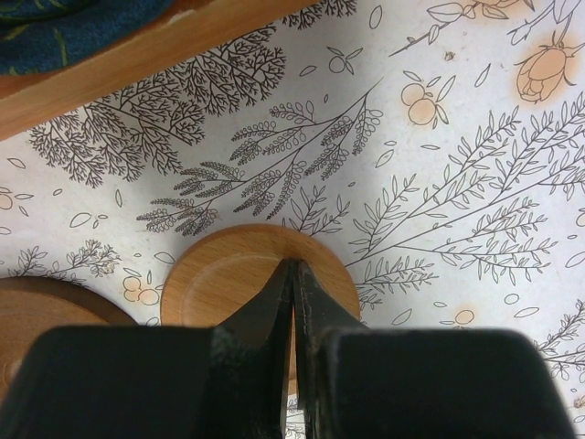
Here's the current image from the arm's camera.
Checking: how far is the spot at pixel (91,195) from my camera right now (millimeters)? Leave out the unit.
148
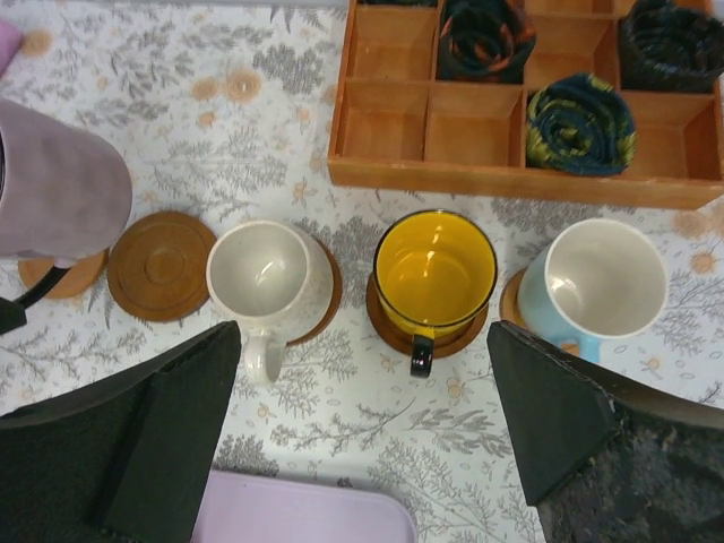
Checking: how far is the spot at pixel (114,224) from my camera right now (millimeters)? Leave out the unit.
280
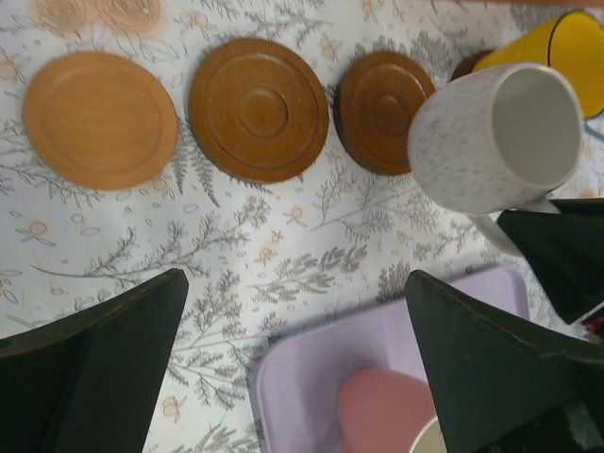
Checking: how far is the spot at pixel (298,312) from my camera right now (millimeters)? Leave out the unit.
300
